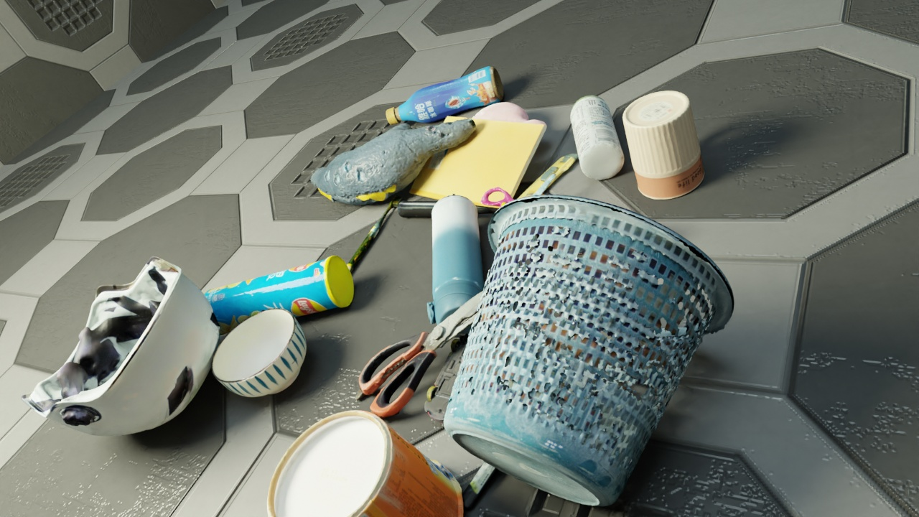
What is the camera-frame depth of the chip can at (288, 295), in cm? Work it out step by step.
Opposite edges: (215, 315), (353, 277)
True span across the line of sight ≈ 19.8 cm
Span in pixels = sqrt((353 - 215)^2 + (315 - 277)^2) = 143 px
Focal length ≈ 660 px
Distance from the camera = focal length * true span / span in pixels = 660 * 19.8 / 143 = 91.4 cm
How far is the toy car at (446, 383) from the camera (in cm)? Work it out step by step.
Opposite edges: (457, 337), (432, 419)
True span across the line of sight ≈ 9.1 cm
Span in pixels = sqrt((457 - 432)^2 + (419 - 337)^2) = 86 px
Distance from the camera = focal length * true span / span in pixels = 660 * 9.1 / 86 = 69.8 cm
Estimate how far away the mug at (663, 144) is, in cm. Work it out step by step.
Opposite edges: (653, 92), (674, 198)
True span across the line of sight ≈ 13.4 cm
Span in pixels = sqrt((674 - 653)^2 + (198 - 92)^2) = 108 px
Distance from the camera = focal length * true span / span in pixels = 660 * 13.4 / 108 = 81.9 cm
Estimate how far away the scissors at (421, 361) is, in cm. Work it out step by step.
Opposite edges: (482, 290), (379, 416)
True span across the line of sight ≈ 17.5 cm
Span in pixels = sqrt((482 - 379)^2 + (416 - 290)^2) = 163 px
Distance from the camera = focal length * true span / span in pixels = 660 * 17.5 / 163 = 70.9 cm
